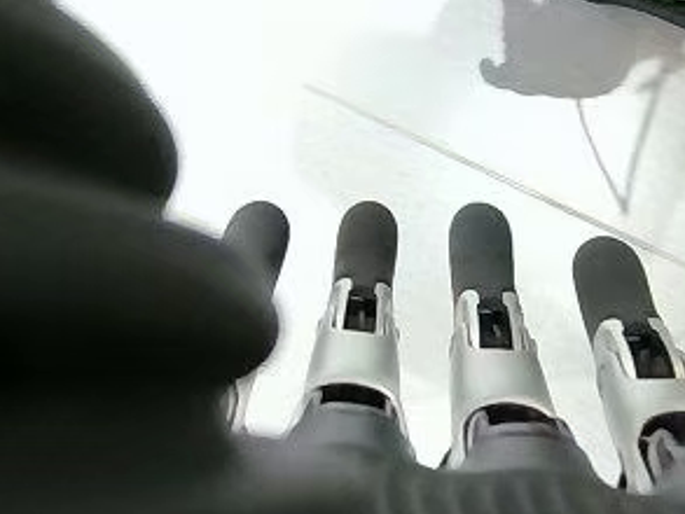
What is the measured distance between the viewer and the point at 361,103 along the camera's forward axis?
1.904ft

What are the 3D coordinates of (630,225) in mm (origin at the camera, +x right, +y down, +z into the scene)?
(220, -24, 524)

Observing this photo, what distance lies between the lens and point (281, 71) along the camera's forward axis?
0.59 meters

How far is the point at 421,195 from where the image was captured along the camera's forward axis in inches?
22.66

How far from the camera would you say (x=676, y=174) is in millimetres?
510

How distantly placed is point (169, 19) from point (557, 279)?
1.329 ft

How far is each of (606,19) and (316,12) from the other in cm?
23.3

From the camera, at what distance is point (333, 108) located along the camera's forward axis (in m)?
0.59

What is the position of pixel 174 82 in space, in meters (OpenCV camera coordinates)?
(-0.152, -0.158, 0.621)

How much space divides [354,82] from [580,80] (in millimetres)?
183

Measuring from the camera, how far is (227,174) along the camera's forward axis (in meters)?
0.62

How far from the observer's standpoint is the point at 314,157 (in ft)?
1.96

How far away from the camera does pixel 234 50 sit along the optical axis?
601 millimetres

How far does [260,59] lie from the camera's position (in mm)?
597

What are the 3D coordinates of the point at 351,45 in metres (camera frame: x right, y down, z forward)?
(0.008, -0.179, 0.574)
